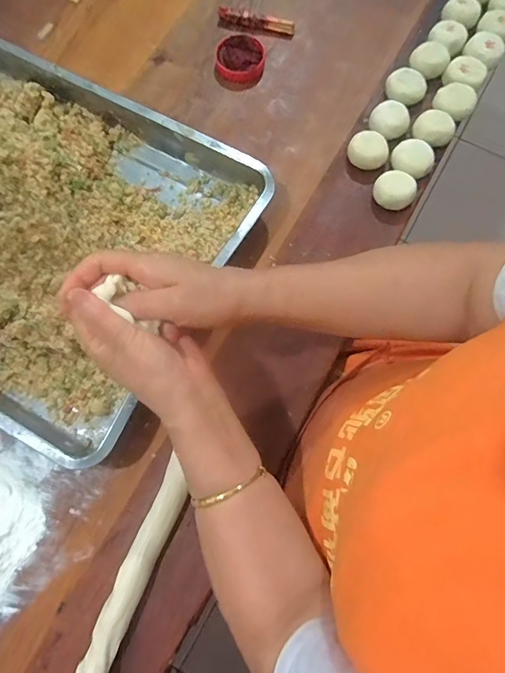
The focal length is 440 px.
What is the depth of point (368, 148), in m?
0.543
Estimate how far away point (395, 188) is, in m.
0.532
